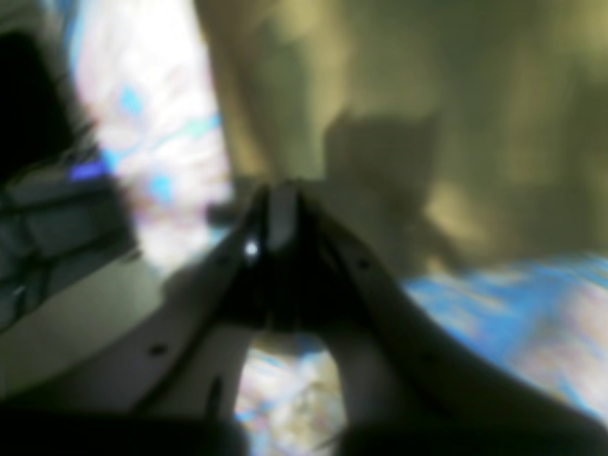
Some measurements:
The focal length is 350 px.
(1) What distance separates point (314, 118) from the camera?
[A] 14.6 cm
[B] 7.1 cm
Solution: A
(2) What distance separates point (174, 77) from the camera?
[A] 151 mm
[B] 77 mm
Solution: A
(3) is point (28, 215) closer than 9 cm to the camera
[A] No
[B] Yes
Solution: A
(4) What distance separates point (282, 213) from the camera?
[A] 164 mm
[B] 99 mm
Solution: B
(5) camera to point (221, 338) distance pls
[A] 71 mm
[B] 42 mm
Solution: A
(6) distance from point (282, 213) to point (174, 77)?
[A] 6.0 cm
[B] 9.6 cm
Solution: B
